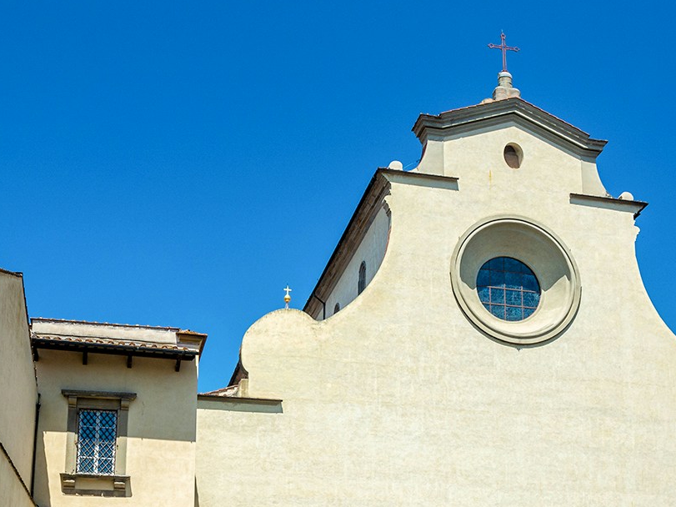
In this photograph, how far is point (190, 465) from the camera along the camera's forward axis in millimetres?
26215

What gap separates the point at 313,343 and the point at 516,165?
7.71m

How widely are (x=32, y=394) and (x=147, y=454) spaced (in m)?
2.81

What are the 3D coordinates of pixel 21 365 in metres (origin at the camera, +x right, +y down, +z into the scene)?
(-6.20, 2.19, 23.47)

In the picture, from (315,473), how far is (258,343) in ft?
11.0

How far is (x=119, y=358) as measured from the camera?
2651cm

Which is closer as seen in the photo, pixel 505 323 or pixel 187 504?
pixel 187 504

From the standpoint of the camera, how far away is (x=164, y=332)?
27848 mm

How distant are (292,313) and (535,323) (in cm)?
653

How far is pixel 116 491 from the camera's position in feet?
84.3

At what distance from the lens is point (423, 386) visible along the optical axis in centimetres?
2920

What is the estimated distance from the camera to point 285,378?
2845 centimetres

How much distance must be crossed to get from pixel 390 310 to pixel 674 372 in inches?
307

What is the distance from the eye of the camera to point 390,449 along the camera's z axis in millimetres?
28494

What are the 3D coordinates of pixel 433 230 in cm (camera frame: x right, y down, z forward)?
(242, -58, 3080)

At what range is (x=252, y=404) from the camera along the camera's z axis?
2798 centimetres

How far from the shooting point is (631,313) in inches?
1240

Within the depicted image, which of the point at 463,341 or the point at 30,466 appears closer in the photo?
the point at 30,466

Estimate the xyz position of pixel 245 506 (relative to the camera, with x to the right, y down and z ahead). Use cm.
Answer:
(-211, 577, 2727)

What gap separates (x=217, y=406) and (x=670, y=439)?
1165 cm
